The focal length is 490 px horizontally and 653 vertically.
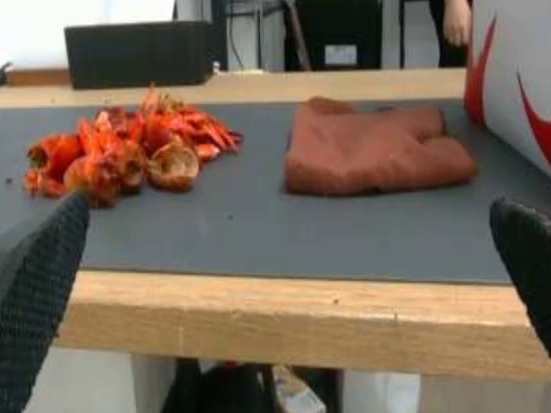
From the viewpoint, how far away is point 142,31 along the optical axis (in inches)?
30.70

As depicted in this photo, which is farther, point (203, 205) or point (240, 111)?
point (240, 111)

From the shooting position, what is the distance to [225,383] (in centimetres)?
134.2

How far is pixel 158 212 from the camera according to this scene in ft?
1.073

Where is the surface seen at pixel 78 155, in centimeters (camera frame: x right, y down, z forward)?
(-16.4, -3.2, 39.6)

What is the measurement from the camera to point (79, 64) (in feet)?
2.619

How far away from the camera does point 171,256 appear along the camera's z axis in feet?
0.894

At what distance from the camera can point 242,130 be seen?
0.515m

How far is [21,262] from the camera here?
86mm

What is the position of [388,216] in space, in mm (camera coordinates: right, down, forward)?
(69, 4, 309)

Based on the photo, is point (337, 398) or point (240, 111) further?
point (337, 398)

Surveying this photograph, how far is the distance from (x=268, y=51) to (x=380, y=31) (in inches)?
31.00

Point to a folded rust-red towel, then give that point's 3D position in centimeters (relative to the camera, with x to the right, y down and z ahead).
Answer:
(375, 147), at (7.0, -3.2, 35.5)

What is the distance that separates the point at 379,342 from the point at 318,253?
58mm

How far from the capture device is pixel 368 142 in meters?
0.364

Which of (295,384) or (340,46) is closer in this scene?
(295,384)

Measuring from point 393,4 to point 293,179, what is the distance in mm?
2578

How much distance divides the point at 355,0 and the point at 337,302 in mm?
2646
